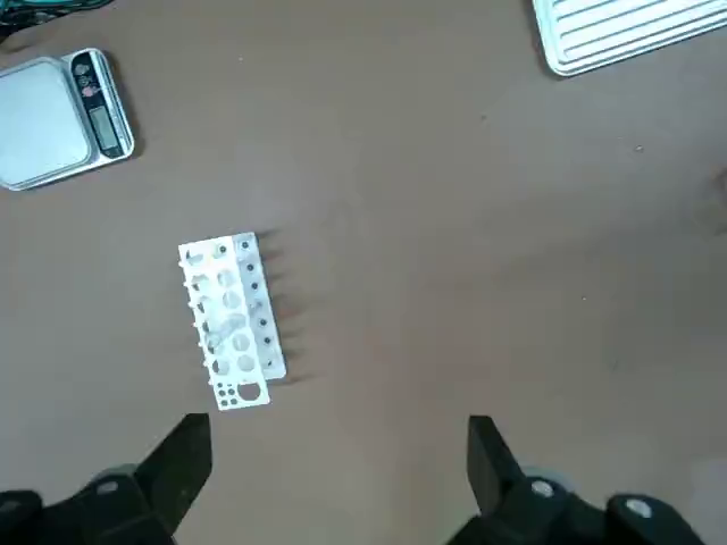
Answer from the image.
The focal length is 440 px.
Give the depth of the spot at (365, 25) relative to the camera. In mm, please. 579mm.
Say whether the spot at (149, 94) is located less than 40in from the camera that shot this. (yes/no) Yes
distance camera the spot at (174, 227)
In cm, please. The spot at (174, 227) sits about 64.1cm away.
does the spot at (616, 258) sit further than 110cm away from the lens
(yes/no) No
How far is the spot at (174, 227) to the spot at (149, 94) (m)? Roughly 0.187m.
